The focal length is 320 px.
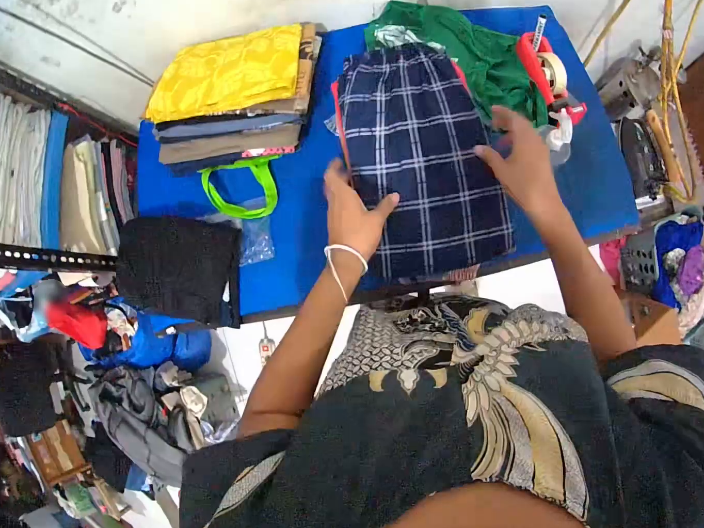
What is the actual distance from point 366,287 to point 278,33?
558 millimetres

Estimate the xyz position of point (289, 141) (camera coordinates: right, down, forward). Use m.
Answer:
(-0.115, -0.220, 0.534)

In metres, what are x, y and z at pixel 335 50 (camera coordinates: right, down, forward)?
(-0.040, -0.458, 0.572)

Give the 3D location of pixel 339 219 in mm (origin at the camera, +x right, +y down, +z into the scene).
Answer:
(-14, -50, 350)

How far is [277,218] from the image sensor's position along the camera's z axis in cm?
59.7

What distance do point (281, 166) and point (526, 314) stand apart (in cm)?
50.7

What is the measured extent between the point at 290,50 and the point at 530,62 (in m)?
0.441

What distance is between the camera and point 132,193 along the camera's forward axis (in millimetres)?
711

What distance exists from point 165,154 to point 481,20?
2.489 feet

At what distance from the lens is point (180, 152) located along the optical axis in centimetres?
56.5

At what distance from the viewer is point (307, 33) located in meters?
0.473

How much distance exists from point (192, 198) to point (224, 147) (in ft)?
0.448

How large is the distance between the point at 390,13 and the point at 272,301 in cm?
65.9

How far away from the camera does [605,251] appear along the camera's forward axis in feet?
3.497

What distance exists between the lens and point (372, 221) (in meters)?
0.347

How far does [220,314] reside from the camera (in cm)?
60.6

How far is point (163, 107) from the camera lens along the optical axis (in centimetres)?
43.9

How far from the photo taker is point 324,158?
1.923 feet
